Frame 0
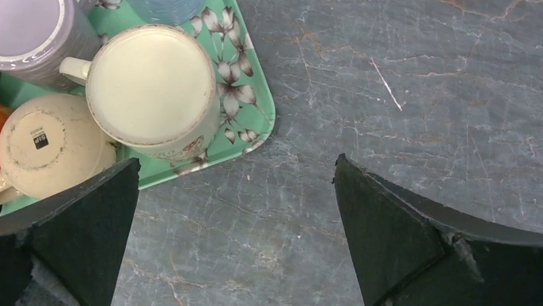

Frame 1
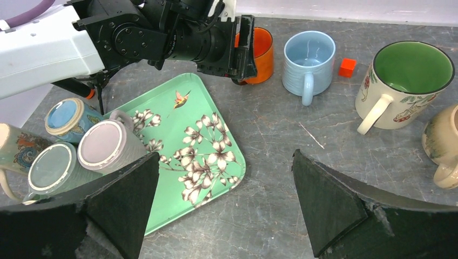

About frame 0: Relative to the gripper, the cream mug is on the left.
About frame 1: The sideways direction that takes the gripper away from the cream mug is left.
